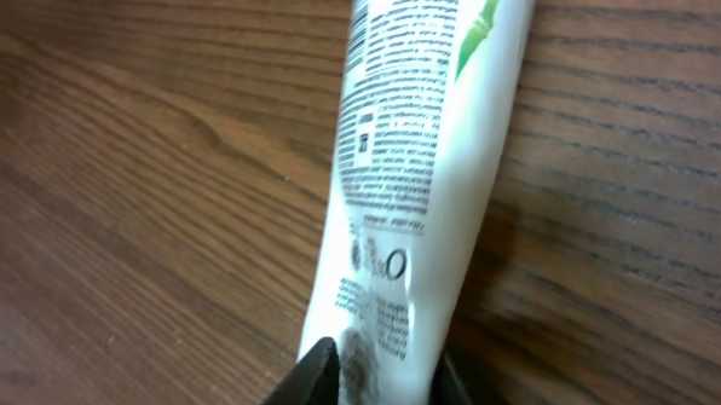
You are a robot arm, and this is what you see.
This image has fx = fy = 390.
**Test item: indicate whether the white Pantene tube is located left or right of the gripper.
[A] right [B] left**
[A] right

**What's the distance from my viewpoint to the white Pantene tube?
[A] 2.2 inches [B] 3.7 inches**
[B] 3.7 inches

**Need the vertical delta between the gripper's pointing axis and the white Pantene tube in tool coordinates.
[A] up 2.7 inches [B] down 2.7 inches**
[A] up 2.7 inches

